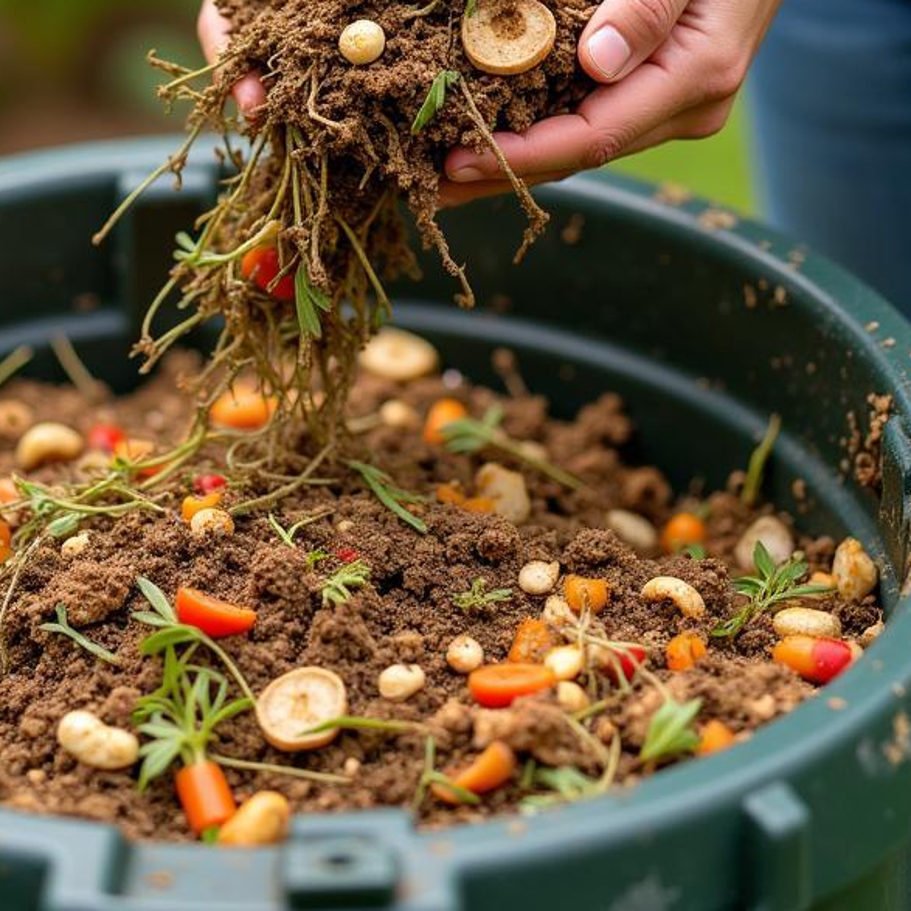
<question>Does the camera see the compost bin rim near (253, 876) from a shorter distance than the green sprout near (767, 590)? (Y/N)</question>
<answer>Y</answer>
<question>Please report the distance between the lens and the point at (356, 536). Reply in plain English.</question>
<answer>The estimated depth of the point at (356, 536) from the camera is 4.0 ft.</answer>
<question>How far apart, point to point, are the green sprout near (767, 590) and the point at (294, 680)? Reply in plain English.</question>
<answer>The vector from the green sprout near (767, 590) to the point at (294, 680) has a length of 0.7 ft.</answer>
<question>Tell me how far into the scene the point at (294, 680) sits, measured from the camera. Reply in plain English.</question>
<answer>By my estimate, the point at (294, 680) is 3.8 ft from the camera.</answer>
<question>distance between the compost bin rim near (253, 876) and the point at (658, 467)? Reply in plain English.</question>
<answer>The distance separating the compost bin rim near (253, 876) and the point at (658, 467) is roughly 1.5 ft.</answer>
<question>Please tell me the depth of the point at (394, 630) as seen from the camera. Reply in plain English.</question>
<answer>From where the picture was taken, the point at (394, 630) is about 3.9 ft away.</answer>
